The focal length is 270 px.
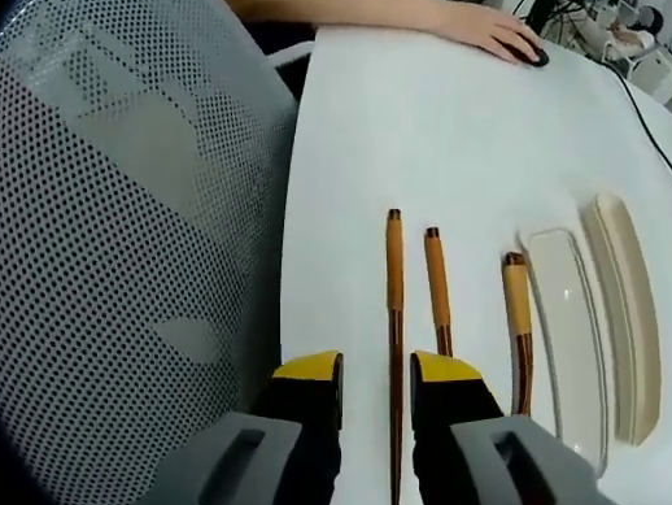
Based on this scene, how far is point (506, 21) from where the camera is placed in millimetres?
197

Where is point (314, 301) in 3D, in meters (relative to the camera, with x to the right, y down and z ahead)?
(-0.013, 0.029, 0.160)

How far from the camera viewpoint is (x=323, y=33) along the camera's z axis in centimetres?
25.5

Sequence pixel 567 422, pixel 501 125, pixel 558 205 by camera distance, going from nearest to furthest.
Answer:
pixel 567 422, pixel 558 205, pixel 501 125

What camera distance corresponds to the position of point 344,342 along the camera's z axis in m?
0.151

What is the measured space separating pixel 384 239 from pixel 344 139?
85 millimetres

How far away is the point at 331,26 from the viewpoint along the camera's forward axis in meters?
0.260

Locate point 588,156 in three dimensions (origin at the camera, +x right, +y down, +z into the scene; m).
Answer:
(0.260, -0.097, 0.181)

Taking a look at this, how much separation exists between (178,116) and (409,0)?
11.75 inches

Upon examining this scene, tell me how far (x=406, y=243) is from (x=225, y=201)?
11.9 centimetres

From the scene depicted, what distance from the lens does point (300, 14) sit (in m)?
0.231

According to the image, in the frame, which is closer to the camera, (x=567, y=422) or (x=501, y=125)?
(x=567, y=422)

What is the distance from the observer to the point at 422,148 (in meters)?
0.189

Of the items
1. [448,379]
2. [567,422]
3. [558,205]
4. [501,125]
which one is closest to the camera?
[448,379]

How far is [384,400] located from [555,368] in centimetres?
11.9

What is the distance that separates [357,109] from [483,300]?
17.6cm

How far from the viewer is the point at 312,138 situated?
19.8 cm

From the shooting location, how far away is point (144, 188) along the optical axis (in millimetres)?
110

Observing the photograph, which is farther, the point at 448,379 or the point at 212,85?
the point at 212,85

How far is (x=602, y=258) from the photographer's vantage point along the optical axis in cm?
14.3

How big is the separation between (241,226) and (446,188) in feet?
0.477

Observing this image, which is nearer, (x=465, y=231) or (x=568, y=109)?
(x=465, y=231)

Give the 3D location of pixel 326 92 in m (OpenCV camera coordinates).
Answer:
(-0.012, -0.141, 0.215)
